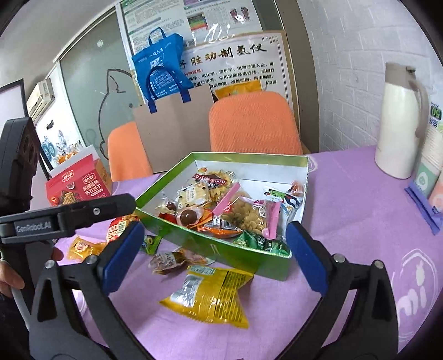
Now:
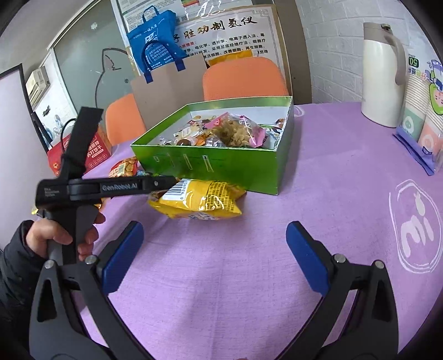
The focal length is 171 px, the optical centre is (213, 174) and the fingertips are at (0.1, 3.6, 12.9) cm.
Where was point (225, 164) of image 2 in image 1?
[233, 252]
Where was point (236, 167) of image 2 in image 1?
[244, 256]
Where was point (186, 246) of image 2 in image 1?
[192, 327]
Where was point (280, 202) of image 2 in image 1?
[287, 289]
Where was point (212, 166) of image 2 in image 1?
[219, 252]
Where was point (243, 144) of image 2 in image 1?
[255, 232]
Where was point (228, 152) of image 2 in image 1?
[238, 250]
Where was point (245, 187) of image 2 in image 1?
[252, 270]
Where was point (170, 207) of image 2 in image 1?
[178, 310]
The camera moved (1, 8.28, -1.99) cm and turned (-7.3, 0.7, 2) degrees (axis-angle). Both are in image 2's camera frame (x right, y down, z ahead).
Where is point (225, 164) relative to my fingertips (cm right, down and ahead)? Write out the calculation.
Same point in image 1: (233, 252)
Lens distortion: too large to triangulate
Depth ≈ 21.3 cm
Right of the camera = (x - centre x) · depth / focal length = (225 - 213) · 21.3 / 171 = 1.5 cm
Down from the camera = (y - centre y) · depth / focal length = (164 - 174) · 21.3 / 171 = -1.2 cm
From the fingertips = (right, down, depth) - fingertips = (1.5, -1.2, 21.3) - (0.1, 3.6, 12.9) = (1.4, -4.8, 8.4) cm
Would the fingertips close on that exact spot? no
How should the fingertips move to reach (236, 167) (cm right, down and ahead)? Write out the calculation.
Same point in image 1: (244, 256)
Lens distortion: too large to triangulate
Depth ≈ 20.8 cm
Right of the camera = (x - centre x) · depth / focal length = (236 - 213) · 20.8 / 171 = 2.8 cm
Down from the camera = (y - centre y) · depth / focal length = (167 - 174) · 20.8 / 171 = -0.9 cm
From the fingertips = (right, down, depth) - fingertips = (2.8, -0.9, 20.8) - (0.1, 3.6, 12.9) = (2.7, -4.5, 7.9) cm
Would the fingertips close on that exact spot? no
